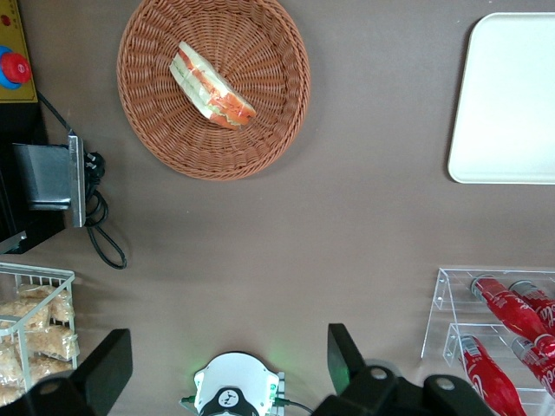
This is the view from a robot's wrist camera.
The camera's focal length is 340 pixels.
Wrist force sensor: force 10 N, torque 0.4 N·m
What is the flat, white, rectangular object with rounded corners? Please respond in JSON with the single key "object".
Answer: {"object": "tray"}
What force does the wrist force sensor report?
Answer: The wrist force sensor reports a force of 10 N.
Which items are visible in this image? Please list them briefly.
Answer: Wicker basket, sandwich, white tray, red bottles, clear container, white basket with packaged items, cables, red button, robot parts
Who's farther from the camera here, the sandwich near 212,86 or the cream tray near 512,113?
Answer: the cream tray
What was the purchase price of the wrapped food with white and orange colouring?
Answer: The photo cannot show its price.
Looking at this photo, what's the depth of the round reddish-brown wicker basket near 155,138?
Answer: about 55.0 cm
